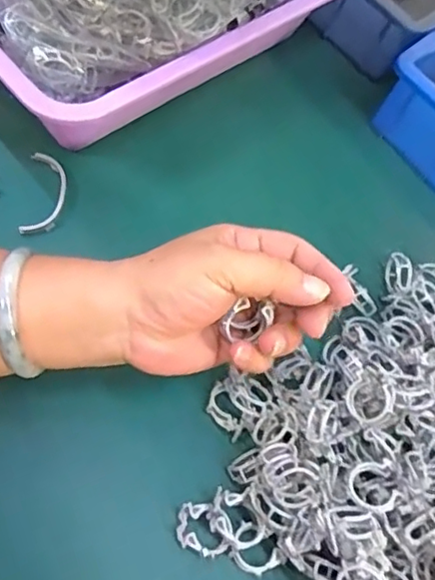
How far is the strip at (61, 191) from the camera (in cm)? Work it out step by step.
Edge pixels: (48, 154), (34, 236)
True span ≈ 5.8 cm
Span in pixels = √((48 - 34)² + (236 - 154)²) = 83 px
Focal length ≈ 590 px
Depth = focal length × true span / span in pixels = 590 × 5.8 / 83 = 41.2 cm
